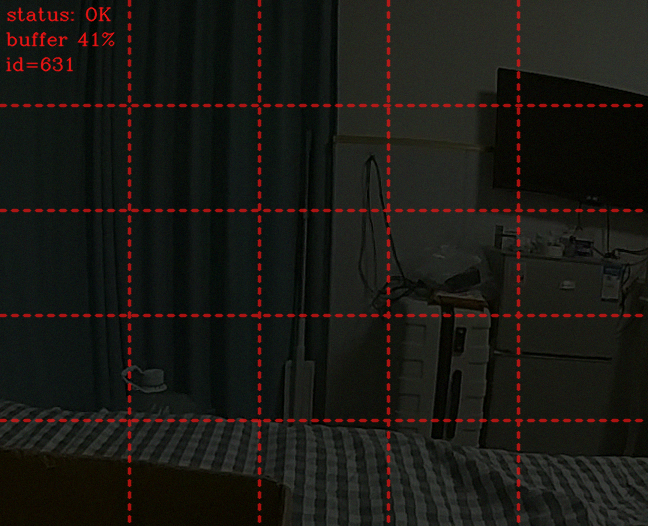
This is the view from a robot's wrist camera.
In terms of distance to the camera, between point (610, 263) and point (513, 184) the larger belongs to point (513, 184).
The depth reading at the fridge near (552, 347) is 1.82 m.
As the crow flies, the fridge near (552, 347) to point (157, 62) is 1.74 m.
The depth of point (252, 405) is 2.35 m.
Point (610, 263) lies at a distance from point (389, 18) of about 1.16 m.
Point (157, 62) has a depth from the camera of 2.28 m.
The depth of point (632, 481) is 0.55 m.
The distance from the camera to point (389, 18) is 2.18 m.
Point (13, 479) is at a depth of 0.33 m.
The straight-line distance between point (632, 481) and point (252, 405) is 1.93 m.
